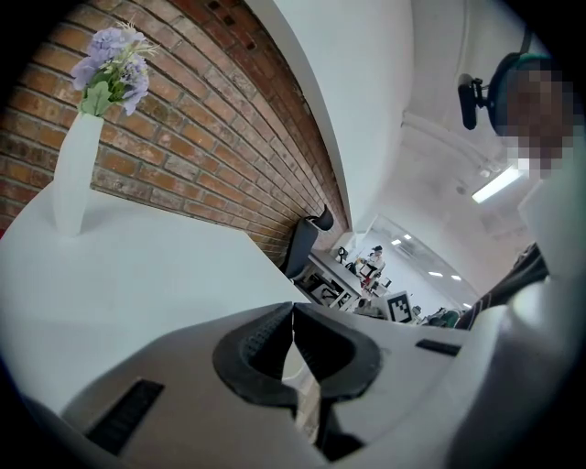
Can you tell how far the spot at pixel x=178, y=254 is from the camera? Reply in plain English. Its depth is about 0.31 m.
distance from the spot at pixel x=206, y=124 to the spot at pixel x=178, y=254? Reply in plain English. About 0.41 m.
Which of the spot at pixel x=366, y=193 and the spot at pixel x=206, y=124 is the camera farther from? Reply in plain English. It would be the spot at pixel x=366, y=193.
What's the distance from my viewpoint to the spot at pixel x=352, y=194? Reply in plain English. 1.36 m, roughly.
